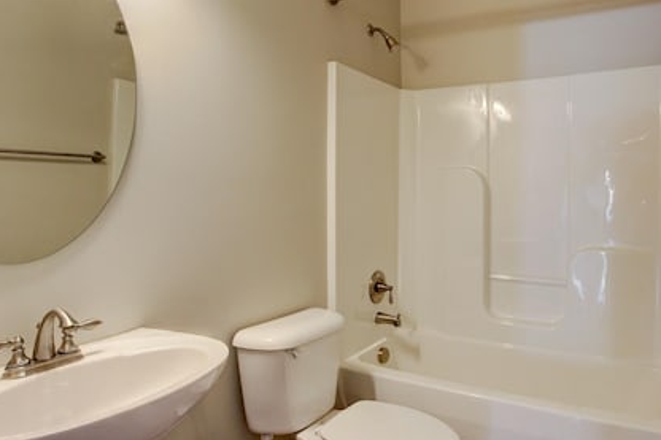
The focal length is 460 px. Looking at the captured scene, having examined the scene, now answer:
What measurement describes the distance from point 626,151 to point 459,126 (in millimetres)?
851

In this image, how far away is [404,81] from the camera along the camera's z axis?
276 cm

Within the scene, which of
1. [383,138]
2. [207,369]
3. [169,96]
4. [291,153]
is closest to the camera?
[207,369]

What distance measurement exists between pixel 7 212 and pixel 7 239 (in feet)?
0.20

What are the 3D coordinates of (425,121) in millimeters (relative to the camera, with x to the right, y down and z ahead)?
(560, -582, 2648)

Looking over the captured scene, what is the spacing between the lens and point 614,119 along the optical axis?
212 cm

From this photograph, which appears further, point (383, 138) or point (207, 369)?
point (383, 138)

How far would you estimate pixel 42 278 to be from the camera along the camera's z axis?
119 cm

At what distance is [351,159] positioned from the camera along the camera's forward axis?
7.35 ft

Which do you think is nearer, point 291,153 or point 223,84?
point 223,84

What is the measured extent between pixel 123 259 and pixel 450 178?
5.89ft

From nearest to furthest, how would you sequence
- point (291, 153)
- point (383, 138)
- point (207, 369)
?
point (207, 369), point (291, 153), point (383, 138)

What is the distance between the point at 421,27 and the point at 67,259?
2.26m

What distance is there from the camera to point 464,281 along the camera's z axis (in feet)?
8.36

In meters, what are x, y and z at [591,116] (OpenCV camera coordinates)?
(1.31, -0.52, 2.17)

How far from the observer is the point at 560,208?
7.52ft

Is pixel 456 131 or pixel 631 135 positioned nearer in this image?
pixel 631 135

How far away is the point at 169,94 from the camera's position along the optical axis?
144 cm

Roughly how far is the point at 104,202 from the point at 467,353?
1946 mm

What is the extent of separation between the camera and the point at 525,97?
234cm

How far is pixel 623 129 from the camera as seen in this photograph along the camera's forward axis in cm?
210

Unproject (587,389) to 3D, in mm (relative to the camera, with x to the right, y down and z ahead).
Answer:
(1235, 812, 2179)

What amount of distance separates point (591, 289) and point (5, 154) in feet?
7.76
